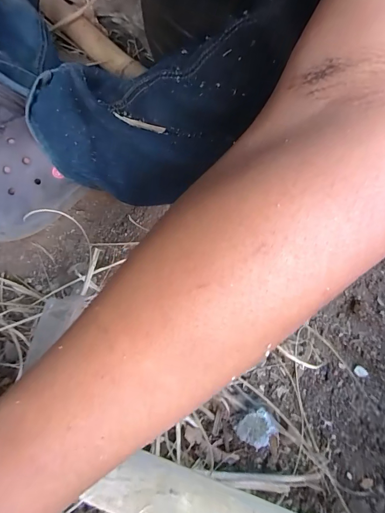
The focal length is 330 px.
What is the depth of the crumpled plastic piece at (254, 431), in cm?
24.9
